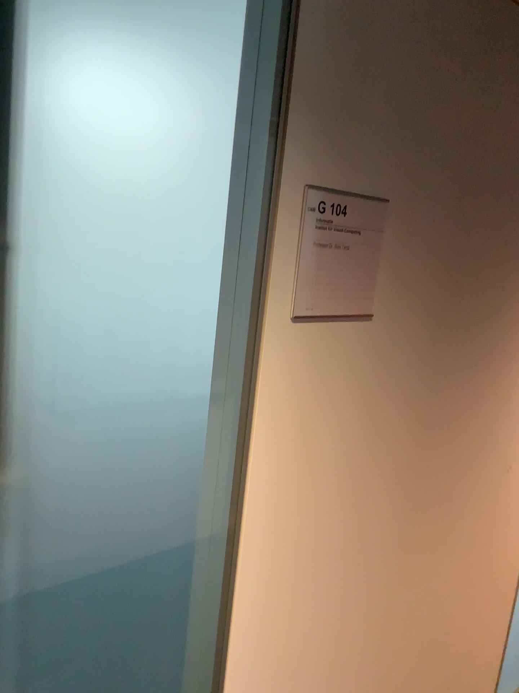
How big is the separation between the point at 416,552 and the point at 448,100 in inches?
40.3

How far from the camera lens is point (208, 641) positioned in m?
1.02

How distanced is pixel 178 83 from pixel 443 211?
0.62 m

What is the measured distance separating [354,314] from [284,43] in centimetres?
46

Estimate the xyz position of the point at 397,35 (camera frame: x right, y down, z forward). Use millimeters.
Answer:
(239, -522, 989)

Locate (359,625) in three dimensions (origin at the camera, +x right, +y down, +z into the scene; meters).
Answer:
(0.23, 0.64, 1.29)

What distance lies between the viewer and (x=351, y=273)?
1.03 meters

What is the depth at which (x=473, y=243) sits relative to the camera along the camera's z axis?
1.29 metres

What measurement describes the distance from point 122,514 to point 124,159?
553 mm

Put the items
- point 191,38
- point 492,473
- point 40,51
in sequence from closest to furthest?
point 40,51 < point 191,38 < point 492,473

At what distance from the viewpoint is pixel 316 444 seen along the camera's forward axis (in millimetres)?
1064

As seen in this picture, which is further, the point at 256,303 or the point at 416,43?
the point at 416,43

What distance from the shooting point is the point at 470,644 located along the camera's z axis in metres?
1.71

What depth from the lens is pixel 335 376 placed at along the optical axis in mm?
1062

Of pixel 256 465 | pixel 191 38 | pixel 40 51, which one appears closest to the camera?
pixel 40 51

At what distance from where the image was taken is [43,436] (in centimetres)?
82

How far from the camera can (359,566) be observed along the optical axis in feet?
4.07

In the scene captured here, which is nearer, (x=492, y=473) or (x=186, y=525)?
(x=186, y=525)

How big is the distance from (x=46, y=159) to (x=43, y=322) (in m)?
0.22

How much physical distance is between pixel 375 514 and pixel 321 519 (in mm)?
184

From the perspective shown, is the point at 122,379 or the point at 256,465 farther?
the point at 256,465

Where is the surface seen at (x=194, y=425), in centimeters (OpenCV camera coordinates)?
(-11, 15, 100)

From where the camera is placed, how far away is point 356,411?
113cm
